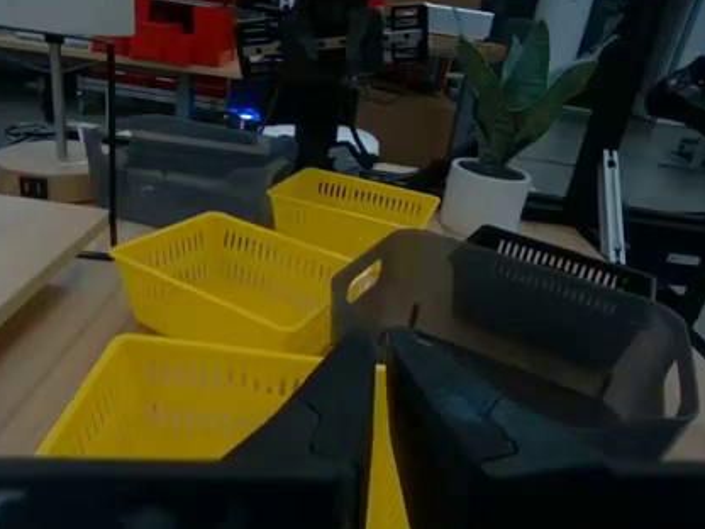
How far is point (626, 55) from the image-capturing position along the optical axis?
0.66 meters

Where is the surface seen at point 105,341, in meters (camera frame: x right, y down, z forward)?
(-0.171, 0.053, 0.374)

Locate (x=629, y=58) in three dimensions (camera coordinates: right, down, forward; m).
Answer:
(0.330, -0.245, 0.658)

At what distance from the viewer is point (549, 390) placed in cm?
40.5

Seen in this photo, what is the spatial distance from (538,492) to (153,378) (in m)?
0.27

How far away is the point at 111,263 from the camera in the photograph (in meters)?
0.47

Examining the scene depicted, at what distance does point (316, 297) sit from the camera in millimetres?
435

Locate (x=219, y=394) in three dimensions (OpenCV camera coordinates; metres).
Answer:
(-0.071, 0.069, 0.290)

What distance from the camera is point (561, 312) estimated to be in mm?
406

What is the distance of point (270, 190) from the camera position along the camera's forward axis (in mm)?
572

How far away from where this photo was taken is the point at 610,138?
2.273ft

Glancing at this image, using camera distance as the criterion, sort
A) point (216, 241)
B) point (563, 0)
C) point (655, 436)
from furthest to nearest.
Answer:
point (563, 0) → point (216, 241) → point (655, 436)

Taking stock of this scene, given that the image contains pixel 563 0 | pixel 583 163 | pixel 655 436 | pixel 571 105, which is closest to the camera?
pixel 655 436

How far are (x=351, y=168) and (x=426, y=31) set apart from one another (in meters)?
0.26

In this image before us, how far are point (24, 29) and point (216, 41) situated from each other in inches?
62.93

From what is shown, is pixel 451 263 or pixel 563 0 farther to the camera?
pixel 563 0

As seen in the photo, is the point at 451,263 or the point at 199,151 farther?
the point at 199,151

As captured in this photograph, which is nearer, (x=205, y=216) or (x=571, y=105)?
(x=205, y=216)

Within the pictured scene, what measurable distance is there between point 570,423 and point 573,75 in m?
0.35

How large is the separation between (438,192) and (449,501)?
0.69 meters

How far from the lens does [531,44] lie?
571mm

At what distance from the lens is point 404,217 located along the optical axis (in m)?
0.64

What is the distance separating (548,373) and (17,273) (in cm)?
38.6
